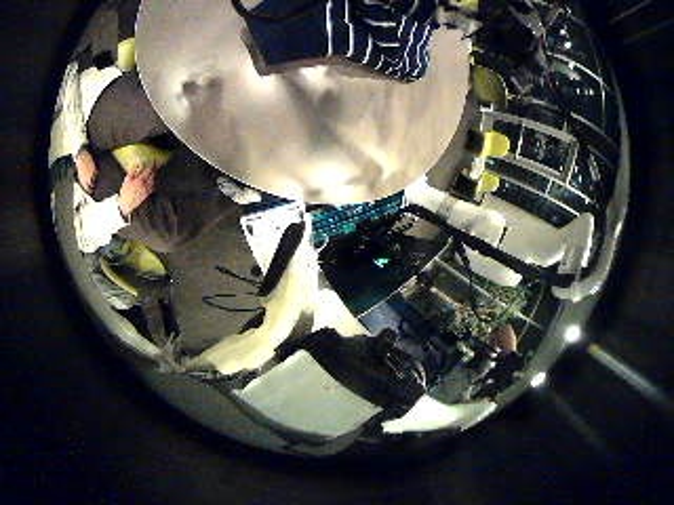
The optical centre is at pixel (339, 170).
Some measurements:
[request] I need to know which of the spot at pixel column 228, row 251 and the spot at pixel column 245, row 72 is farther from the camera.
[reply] As for the spot at pixel column 228, row 251 and the spot at pixel column 245, row 72, the farther away is the spot at pixel column 228, row 251.
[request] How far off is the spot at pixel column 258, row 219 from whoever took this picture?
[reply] The spot at pixel column 258, row 219 appears at a camera distance of 10.6 inches.
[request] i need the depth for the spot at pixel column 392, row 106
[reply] The camera sees the spot at pixel column 392, row 106 at a depth of 11.5 inches.
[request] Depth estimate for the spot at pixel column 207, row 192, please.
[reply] The spot at pixel column 207, row 192 sits 30.0 inches from the camera.
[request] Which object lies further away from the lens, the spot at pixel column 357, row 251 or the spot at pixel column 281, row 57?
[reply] Of the spot at pixel column 357, row 251 and the spot at pixel column 281, row 57, the more remote from the camera is the spot at pixel column 357, row 251.
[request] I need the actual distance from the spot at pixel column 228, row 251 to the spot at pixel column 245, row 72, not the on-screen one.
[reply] The estimated distance from the spot at pixel column 245, row 72 to the spot at pixel column 228, row 251 is 49.2 inches.
